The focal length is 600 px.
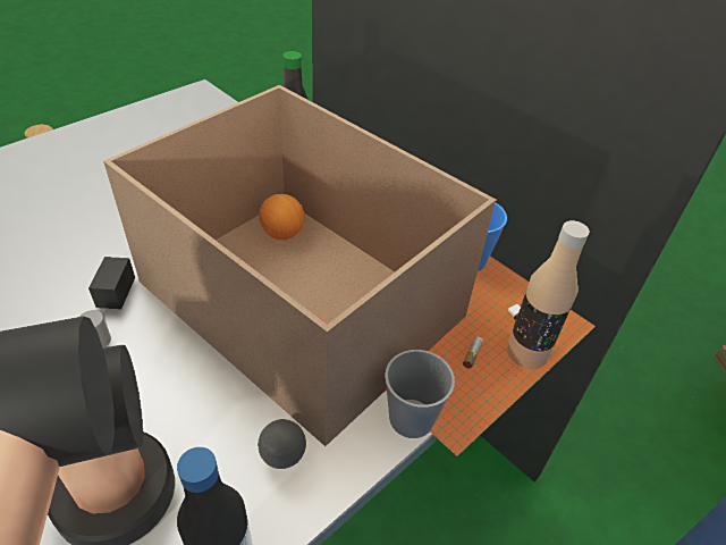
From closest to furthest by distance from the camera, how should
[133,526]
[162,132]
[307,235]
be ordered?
1. [133,526]
2. [307,235]
3. [162,132]

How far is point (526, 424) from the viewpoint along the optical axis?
1.631m

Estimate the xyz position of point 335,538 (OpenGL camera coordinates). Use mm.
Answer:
(-74, -705, -1588)

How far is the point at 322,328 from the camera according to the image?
0.586 m

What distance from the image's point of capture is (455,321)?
87.8 cm

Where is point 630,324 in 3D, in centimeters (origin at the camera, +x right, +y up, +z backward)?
(97.6, -18.9, -219.0)

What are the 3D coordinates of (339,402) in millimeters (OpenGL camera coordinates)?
(-27, -151, -699)

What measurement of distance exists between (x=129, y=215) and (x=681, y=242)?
240.5 centimetres

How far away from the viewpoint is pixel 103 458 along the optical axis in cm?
57.1

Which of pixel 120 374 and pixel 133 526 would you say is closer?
pixel 120 374

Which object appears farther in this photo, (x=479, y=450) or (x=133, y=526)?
(x=479, y=450)

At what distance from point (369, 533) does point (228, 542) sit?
1189 millimetres

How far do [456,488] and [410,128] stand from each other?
1.007m

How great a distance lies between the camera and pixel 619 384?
6.546ft

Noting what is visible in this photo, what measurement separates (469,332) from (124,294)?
51.0cm

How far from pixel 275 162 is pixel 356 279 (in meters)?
0.247

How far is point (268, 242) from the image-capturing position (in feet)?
3.257

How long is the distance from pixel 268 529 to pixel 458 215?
0.449 metres

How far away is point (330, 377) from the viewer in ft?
2.113

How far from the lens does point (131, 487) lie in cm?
63.3

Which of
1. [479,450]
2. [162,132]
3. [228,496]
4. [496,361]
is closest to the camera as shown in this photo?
[228,496]

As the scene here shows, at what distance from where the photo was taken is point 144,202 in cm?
73.9

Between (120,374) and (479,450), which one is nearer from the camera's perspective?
(120,374)
